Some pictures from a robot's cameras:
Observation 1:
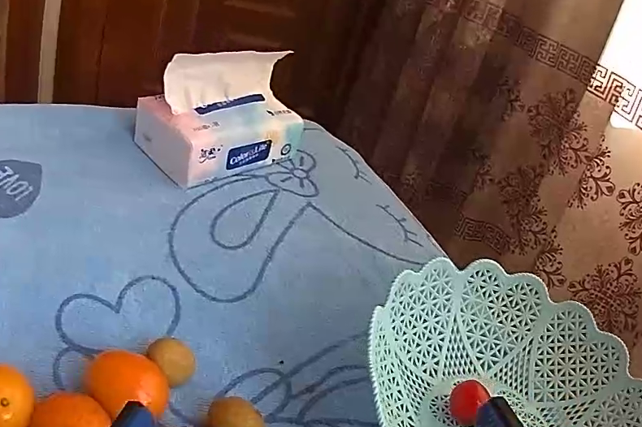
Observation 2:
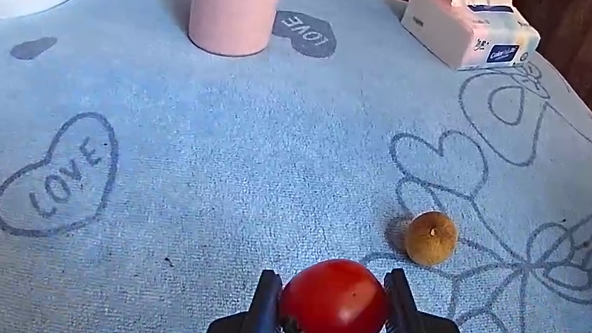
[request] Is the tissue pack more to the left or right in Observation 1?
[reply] Left.
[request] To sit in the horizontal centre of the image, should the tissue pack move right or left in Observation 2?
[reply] Left.
